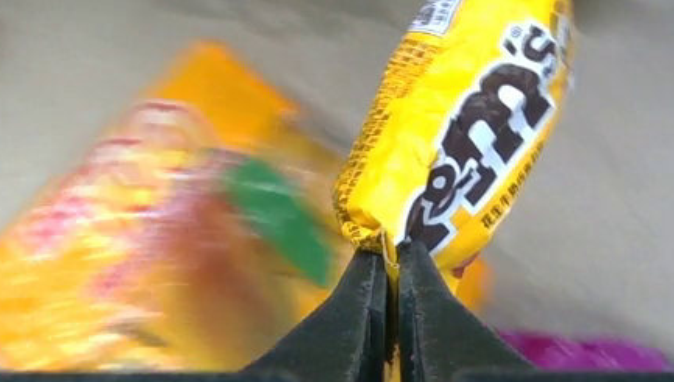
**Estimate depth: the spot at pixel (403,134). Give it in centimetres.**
14.5 centimetres

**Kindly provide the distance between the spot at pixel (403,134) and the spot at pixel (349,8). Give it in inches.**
8.7 inches

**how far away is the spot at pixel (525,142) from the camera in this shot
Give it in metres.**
0.153 metres

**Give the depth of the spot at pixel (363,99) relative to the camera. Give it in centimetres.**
33.5 centimetres

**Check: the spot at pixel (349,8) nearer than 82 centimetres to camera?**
Yes

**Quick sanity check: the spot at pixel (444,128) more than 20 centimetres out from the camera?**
No

